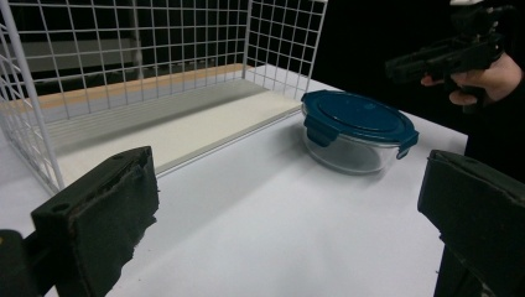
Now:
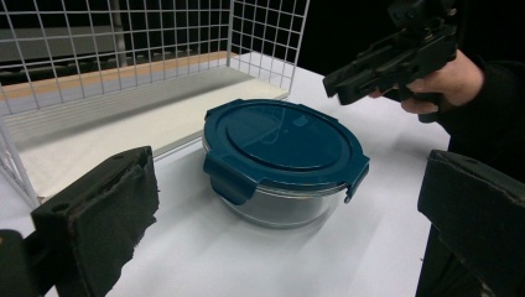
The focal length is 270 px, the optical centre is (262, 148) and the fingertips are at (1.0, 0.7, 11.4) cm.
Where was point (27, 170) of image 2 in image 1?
[63, 176]
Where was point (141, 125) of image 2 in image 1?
[163, 135]
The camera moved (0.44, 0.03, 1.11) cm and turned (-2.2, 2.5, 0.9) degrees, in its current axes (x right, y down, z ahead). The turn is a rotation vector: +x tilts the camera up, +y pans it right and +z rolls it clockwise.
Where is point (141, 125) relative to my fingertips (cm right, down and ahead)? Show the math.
In image 1: (163, 135)
Lens distortion: small
Corrected for the turn = (163, 135) rotated by (2.2, -2.5, -0.9) degrees = (149, 126)
Shift in x = 149 - 141 = 8 px, too small to triangulate
Estimated depth ≈ 32.5 cm
Right of the camera = (x - centre x) × depth / focal length = (141 - 262) × 32.5 / 270 = -14.6 cm
Down from the camera = (y - centre y) × depth / focal length = (125 - 148) × 32.5 / 270 = -2.8 cm
From the fingertips = (right, down, depth) - fingertips = (-14.6, -2.8, 32.5) - (1.0, 0.7, 11.4) = (-15.6, -3.5, 21.1) cm
If I closed now, would that point be between the fingertips? no
